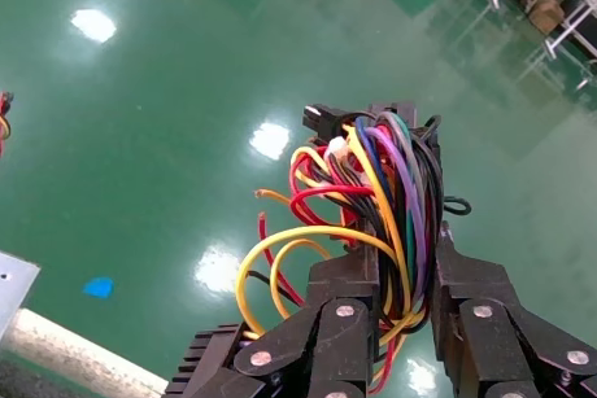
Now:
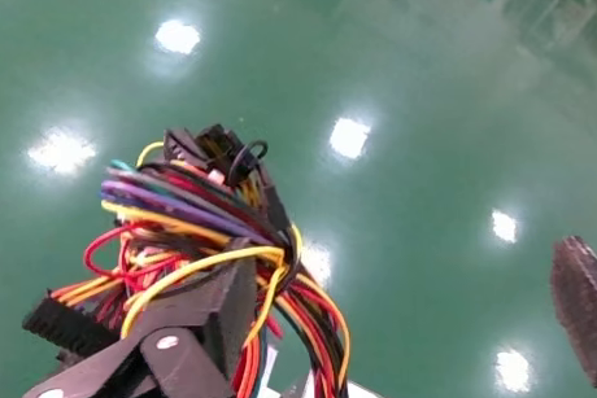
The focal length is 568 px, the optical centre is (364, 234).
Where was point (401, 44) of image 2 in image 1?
[320, 51]
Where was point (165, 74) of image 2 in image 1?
[75, 60]
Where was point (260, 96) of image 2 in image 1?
[170, 90]
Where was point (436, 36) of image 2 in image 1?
[356, 47]
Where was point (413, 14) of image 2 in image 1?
[334, 24]
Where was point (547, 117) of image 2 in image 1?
[458, 132]
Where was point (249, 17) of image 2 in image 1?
[165, 11]
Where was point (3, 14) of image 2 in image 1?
out of view
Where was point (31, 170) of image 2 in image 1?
out of view
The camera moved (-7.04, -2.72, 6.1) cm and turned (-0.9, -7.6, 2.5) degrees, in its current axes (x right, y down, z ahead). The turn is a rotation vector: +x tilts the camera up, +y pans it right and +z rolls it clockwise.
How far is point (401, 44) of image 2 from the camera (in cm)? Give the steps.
Same point in image 1: (320, 51)
Lens distortion: small
Corrected for the turn = (320, 51) rotated by (0.9, 7.6, -2.5) degrees = (387, 42)
Shift in x = 387 − 401 = -14 px
Pixels from centre = 387 − 364 = 23 px
Depth = (focal length × move right − pixels from centre × move ahead) ÷ shift = (568 × (-7.04) − 23 × 6.1) ÷ (-14) = (-3998.72 − 140.3) ÷ (-14) = -4139.02 ÷ (-14) = 295.6 cm
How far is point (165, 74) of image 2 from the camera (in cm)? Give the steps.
Same point in image 1: (75, 60)
Lens distortion: small
Corrected for the turn = (75, 60) rotated by (0.9, 7.6, -2.5) degrees = (156, 71)
Shift in x = 156 − 165 = -9 px, too small to triangulate
Estimated depth ≈ 186.7 cm
